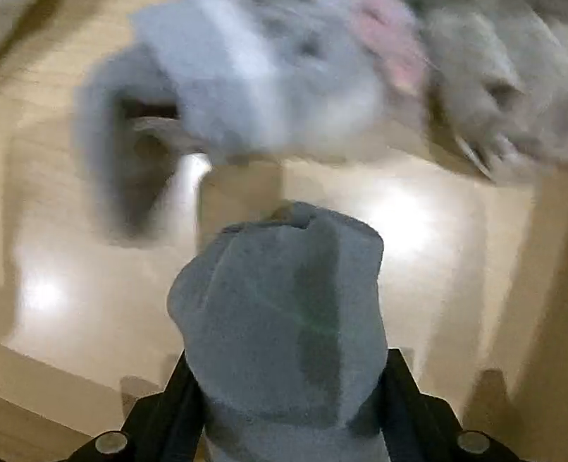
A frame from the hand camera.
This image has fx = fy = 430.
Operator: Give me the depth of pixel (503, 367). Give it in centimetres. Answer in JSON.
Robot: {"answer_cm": 15.3}
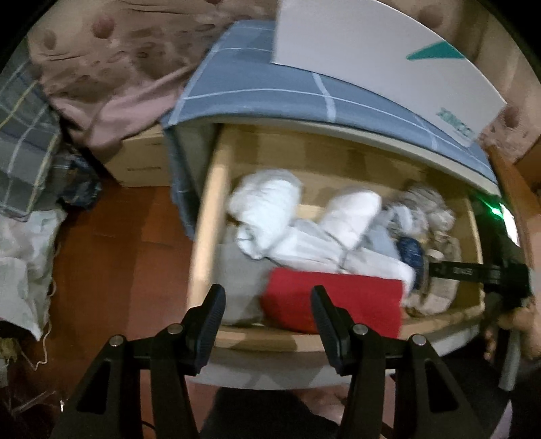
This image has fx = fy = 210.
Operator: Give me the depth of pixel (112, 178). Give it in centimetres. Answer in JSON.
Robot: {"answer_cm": 61.6}
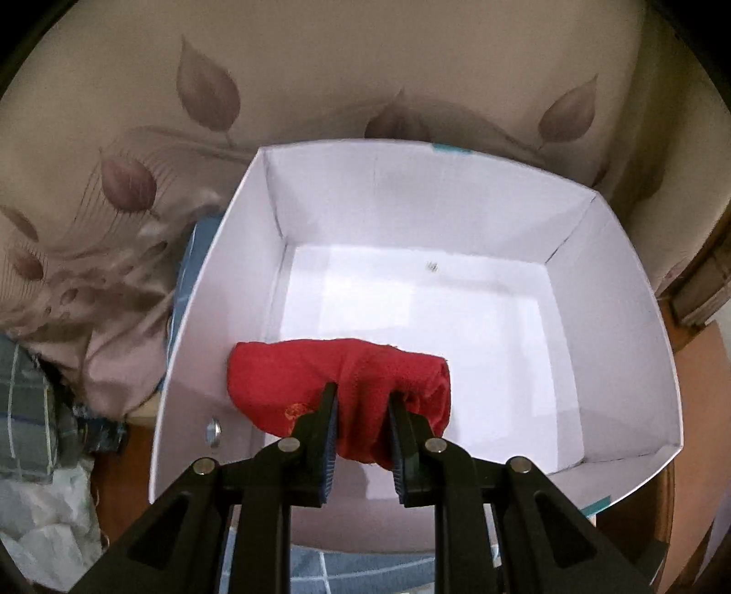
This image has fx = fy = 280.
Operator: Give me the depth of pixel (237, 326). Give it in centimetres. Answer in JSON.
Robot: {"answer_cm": 16.2}
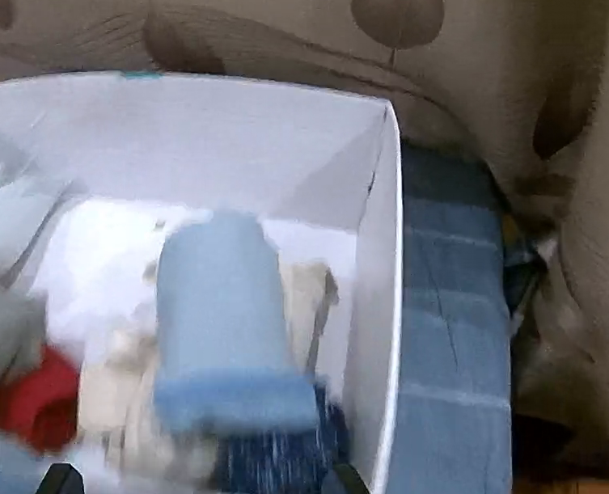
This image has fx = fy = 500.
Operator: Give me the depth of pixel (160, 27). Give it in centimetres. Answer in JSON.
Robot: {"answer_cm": 31.0}
